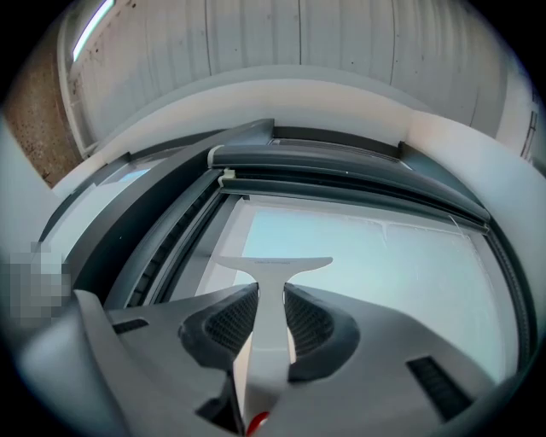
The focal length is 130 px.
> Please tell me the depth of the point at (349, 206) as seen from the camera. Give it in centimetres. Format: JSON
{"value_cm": 16.4}
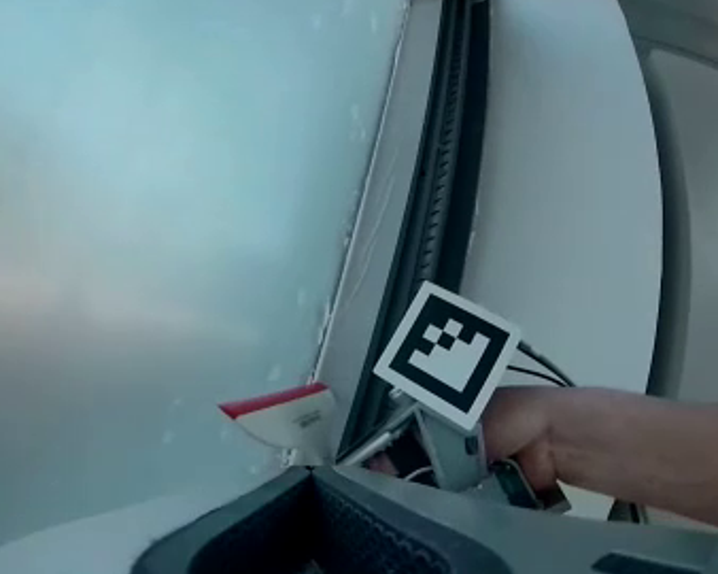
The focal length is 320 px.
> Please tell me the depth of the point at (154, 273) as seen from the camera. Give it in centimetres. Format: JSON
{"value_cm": 12.8}
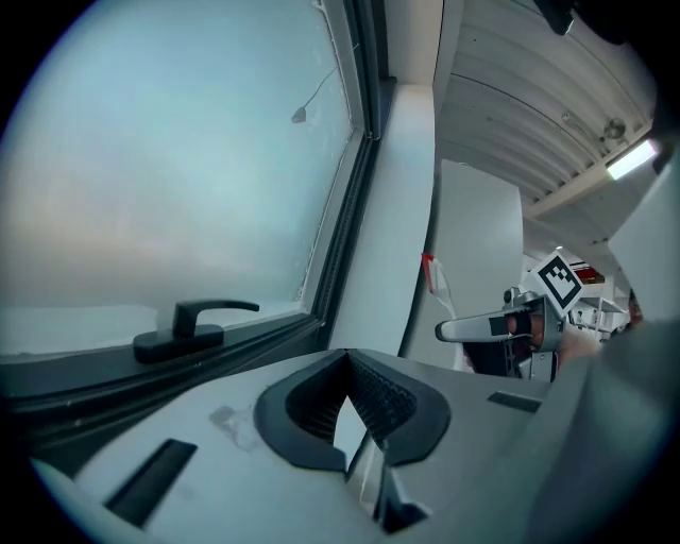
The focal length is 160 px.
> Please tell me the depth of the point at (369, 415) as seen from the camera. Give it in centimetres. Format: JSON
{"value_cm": 8.0}
